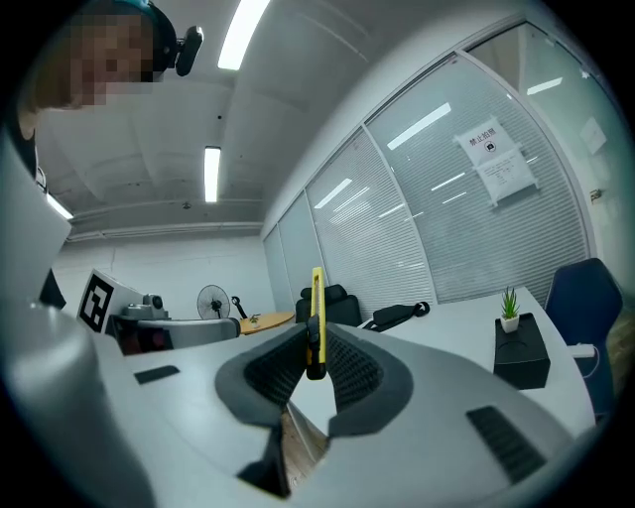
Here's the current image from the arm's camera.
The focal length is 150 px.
**I want to know how far the utility knife near (317,317) is from the camera. [m]**
Approximately 0.11 meters.

**Need depth of the spot at (314,247) from the camera. [m]**
The depth is 1.89 meters.

**depth of the spot at (430,307)
[m]**
Depth: 0.83 meters.

**In the actual world, the utility knife near (317,317) is how far from the spot at (430,307)? [m]**
About 1.08 meters apart.

**depth from camera for the spot at (330,152)
[m]**
1.45 meters.

